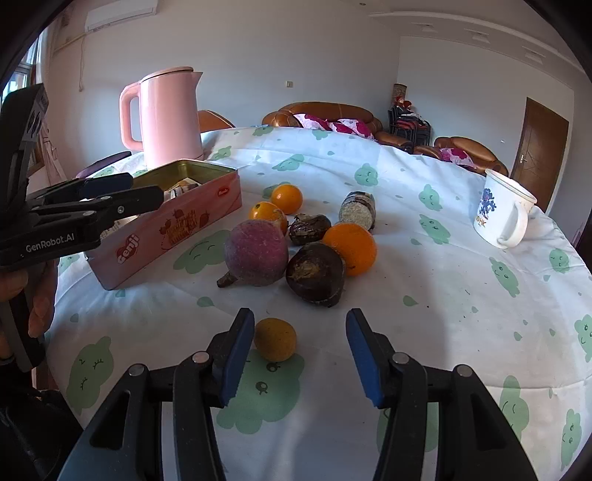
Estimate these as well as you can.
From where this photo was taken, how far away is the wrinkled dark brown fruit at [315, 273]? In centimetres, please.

Around 15.3 cm.

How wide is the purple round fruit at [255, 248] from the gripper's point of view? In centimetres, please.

4.4 cm

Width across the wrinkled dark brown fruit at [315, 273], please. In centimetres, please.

My estimate is 4.2 cm.

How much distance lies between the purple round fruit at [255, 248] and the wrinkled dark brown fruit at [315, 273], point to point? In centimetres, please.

Close to 4.3 cm.

